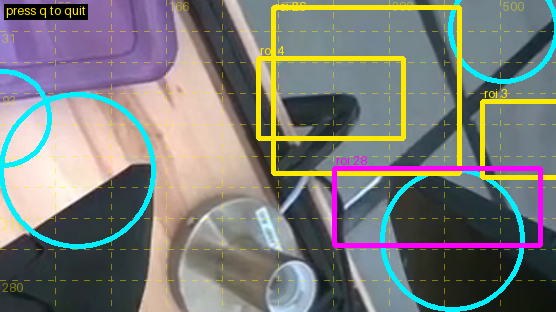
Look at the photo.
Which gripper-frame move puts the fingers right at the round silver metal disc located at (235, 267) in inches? 0.1 inches to the left, 7.4 inches down and 8.5 inches forward, relative to the hand.
